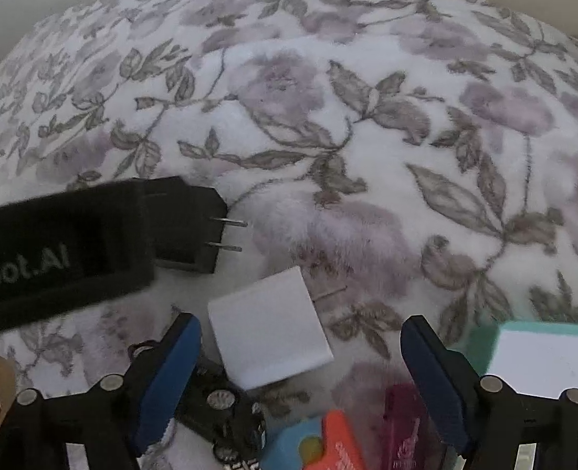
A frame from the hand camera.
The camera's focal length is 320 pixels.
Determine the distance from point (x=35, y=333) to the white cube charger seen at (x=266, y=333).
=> 18.0 cm
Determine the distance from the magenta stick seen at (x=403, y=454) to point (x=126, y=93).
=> 30.8 cm
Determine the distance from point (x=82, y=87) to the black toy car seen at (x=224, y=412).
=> 32.4 cm
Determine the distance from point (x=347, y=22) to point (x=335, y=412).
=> 26.2 cm
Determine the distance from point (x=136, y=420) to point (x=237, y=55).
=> 23.3 cm
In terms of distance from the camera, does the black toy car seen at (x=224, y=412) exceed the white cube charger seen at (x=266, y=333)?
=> No
